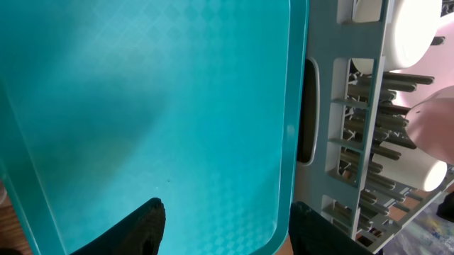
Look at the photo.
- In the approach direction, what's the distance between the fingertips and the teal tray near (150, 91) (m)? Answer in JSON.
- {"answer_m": 0.135}
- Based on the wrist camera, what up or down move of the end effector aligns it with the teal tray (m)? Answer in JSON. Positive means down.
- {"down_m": -0.009}
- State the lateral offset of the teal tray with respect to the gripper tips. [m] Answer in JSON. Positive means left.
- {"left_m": 0.070}
